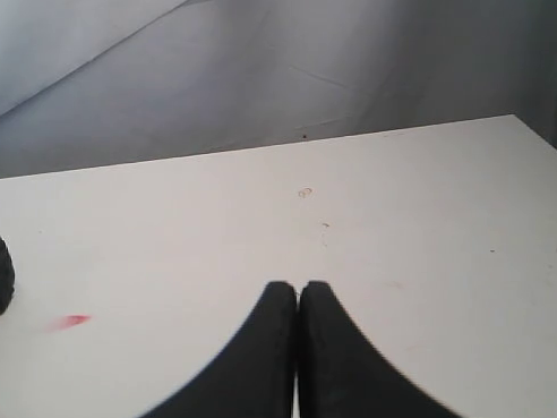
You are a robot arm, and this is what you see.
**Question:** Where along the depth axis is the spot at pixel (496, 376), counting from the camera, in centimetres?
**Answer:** 35.3 cm

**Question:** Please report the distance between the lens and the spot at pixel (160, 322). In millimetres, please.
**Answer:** 435 mm

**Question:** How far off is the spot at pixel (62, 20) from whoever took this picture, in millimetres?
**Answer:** 872 mm

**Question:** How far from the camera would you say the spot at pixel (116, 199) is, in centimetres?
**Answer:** 61.6 cm

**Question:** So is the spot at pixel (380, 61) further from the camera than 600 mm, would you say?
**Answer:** Yes

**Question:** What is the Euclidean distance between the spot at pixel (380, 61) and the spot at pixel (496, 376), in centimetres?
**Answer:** 67.7 cm

